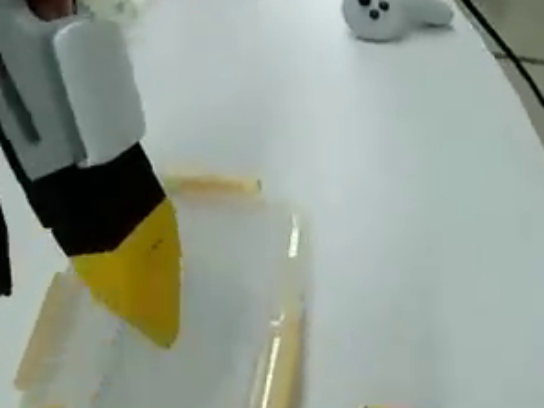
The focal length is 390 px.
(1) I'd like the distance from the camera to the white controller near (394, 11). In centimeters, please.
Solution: I'd estimate 36.7 cm.
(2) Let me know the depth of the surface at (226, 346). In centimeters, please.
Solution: 21.0 cm.
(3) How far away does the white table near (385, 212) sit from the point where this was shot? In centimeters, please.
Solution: I'd say 25.4 cm.
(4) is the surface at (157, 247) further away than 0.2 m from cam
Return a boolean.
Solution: False
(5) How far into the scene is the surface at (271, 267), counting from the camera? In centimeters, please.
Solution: About 23.9 cm from the camera.
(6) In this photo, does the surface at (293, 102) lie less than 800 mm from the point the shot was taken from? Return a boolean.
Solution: True
